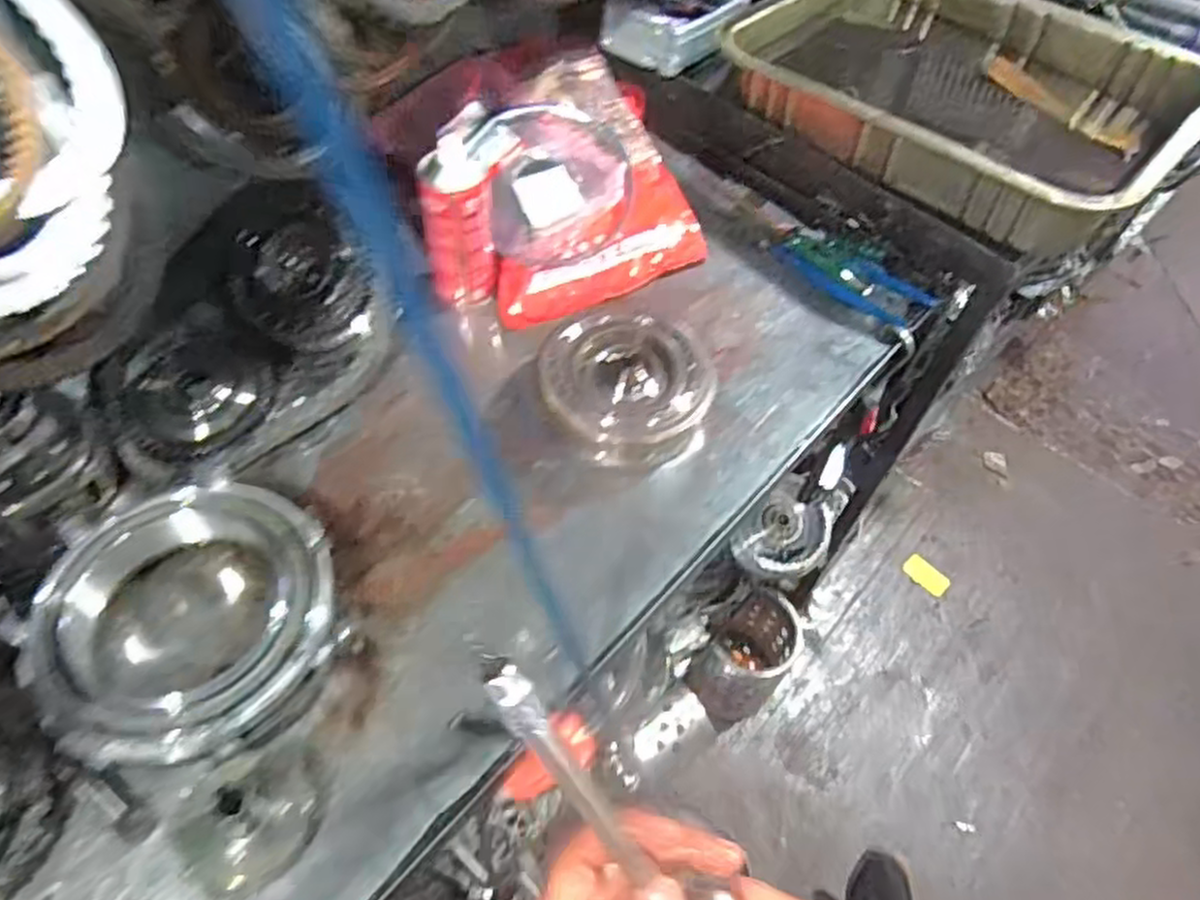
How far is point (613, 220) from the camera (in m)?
0.880
